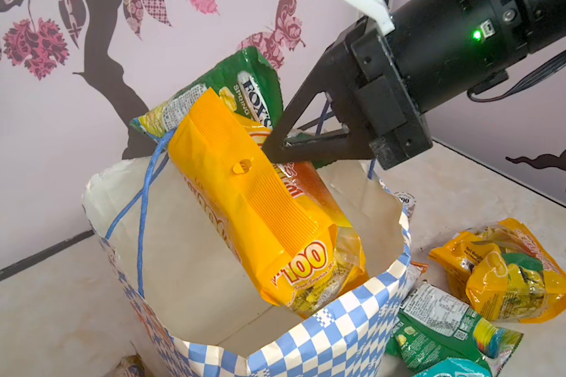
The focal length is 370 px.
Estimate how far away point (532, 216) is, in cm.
66.1
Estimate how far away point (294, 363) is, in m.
0.246
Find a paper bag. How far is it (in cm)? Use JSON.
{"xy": [271, 374], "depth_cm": 24.2}
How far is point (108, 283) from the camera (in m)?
0.629
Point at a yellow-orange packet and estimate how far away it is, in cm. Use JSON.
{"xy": [286, 230], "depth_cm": 22.0}
